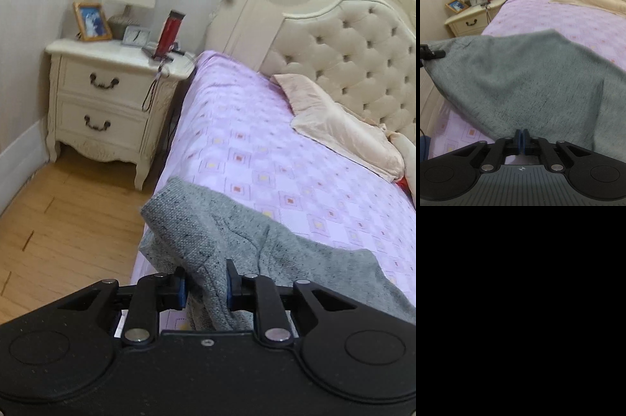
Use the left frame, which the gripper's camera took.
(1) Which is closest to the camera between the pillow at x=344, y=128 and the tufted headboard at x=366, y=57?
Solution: I'd say the pillow.
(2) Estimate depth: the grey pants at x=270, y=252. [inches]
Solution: About 8.8 in from the camera.
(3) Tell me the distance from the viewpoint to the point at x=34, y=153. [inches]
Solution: The depth is 31.6 in.
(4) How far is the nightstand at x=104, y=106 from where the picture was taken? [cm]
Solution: Approximately 75.8 cm.
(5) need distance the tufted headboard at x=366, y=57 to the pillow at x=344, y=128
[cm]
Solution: About 56.0 cm.
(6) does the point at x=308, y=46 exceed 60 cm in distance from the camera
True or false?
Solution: true
